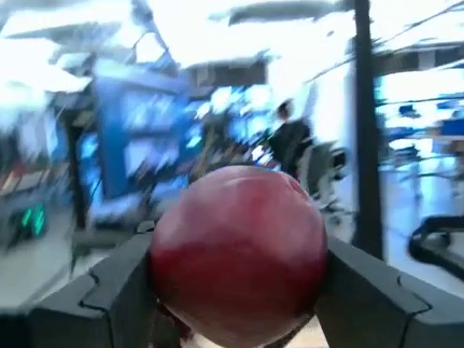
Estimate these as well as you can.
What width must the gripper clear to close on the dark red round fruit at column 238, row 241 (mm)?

Approximately 43 mm

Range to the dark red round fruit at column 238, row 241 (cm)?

Approximately 8.0 cm

